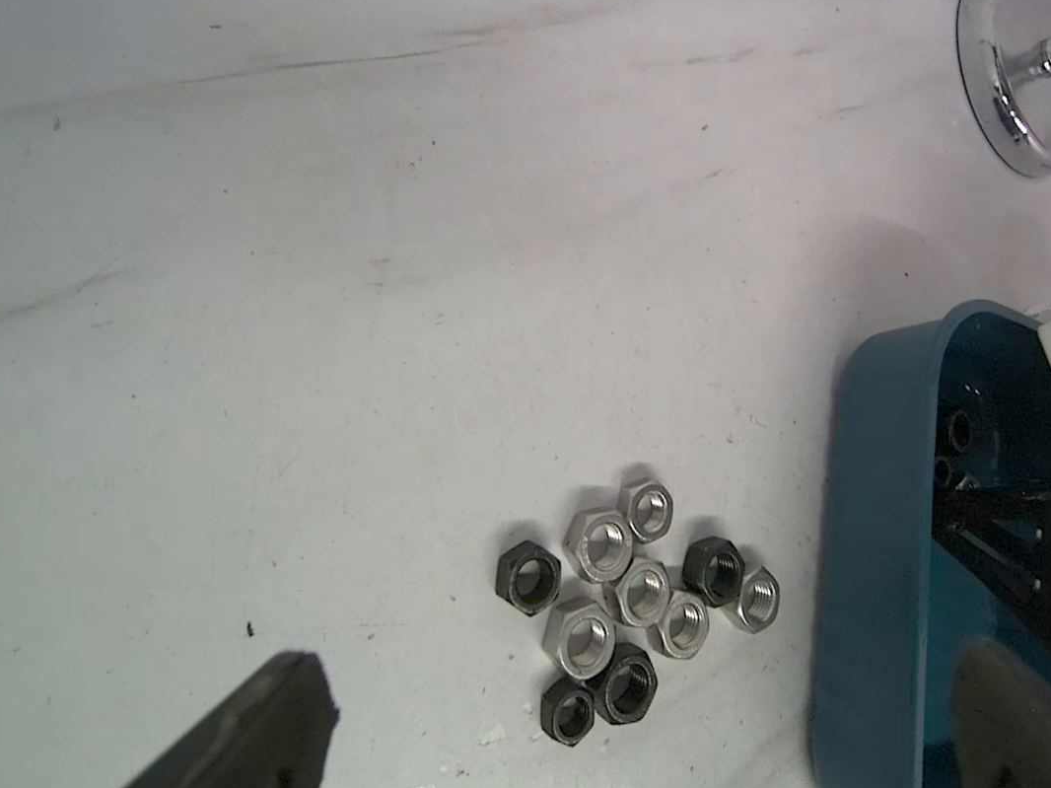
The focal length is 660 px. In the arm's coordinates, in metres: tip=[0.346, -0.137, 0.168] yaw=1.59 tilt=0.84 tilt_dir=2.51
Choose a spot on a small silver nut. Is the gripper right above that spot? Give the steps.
Small silver nut: at (597, 538)
Going straight down, the gripper lands at: (358, 527)
Offset right in the image ≈ 0.092 m
Offset up in the image ≈ -0.012 m
Image right, in the arm's axes = (cos(yaw), sin(yaw)) = (cos(1.59), sin(1.59)) = (-0.019, 1.000)
Image up, in the arm's axes = (-sin(yaw), cos(yaw)) = (-1.000, -0.019)
Move = offset right · image right + offset up · image up = 0.092 · (-0.019, 1.000) + (-0.012) · (-1.000, -0.019) = (0.010, 0.092) m
Target = tip + move = (0.346, -0.137) + (0.010, 0.092) = (0.356, -0.045) m
Length of the move = √(0.010² + 0.092²) = 0.093 m
Lined up (within 0.02 m)? 0.093 ≥ 0.02, so no
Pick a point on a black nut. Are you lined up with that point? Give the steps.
Black nut: at (525, 568)
Going straight down, the gripper lands at: (358, 527)
Offset right in the image ≈ 0.061 m
Offset up in the image ≈ -0.019 m
Image right, in the arm's axes = (cos(yaw), sin(yaw)) = (cos(1.59), sin(1.59)) = (-0.019, 1.000)
Image up, in the arm's axes = (-sin(yaw), cos(yaw)) = (-1.000, -0.019)
Move = offset right · image right + offset up · image up = 0.061 · (-0.019, 1.000) + (-0.019) · (-1.000, -0.019) = (0.018, 0.061) m
Target = tip + move = (0.346, -0.137) + (0.018, 0.061) = (0.364, -0.076) m
Length of the move = √(0.018² + 0.061²) = 0.064 m
Lined up (within 0.02 m)? 0.064 ≥ 0.02, so no
